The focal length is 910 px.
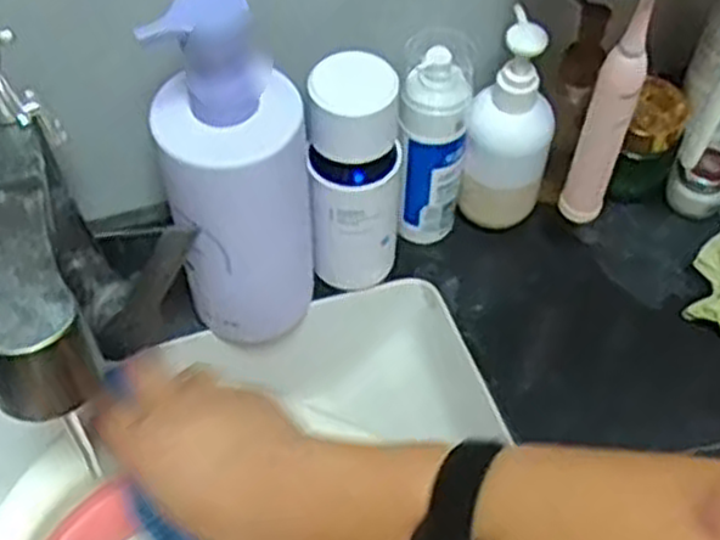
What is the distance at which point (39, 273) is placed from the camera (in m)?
0.365

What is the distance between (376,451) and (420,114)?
0.229 metres

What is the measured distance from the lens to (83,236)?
1.734 feet

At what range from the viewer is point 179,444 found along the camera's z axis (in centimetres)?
43.9

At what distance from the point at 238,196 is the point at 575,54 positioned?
0.240 meters

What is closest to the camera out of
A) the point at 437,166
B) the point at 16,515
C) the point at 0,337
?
the point at 0,337

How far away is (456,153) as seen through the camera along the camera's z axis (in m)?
0.576

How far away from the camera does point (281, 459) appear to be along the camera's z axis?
0.418 meters

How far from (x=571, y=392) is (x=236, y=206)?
1.029ft

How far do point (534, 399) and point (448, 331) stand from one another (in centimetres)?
11.2

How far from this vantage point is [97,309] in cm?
50.7

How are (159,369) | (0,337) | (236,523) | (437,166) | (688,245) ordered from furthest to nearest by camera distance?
(688,245)
(437,166)
(159,369)
(236,523)
(0,337)

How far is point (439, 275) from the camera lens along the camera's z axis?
2.061ft

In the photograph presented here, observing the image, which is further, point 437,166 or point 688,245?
point 688,245

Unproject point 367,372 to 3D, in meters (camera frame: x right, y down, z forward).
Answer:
(0.006, 0.074, 0.658)

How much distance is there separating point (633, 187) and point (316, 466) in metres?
0.370

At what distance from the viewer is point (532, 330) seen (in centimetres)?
67.9

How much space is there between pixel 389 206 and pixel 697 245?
0.785 ft

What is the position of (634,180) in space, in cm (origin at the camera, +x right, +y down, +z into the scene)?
(19.9, -6.5, 66.9)

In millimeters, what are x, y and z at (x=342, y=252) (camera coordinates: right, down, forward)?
(-11, -11, 592)

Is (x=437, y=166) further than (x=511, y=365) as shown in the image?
No

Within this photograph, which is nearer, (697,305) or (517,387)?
(697,305)

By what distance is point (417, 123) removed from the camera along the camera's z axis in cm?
55.8
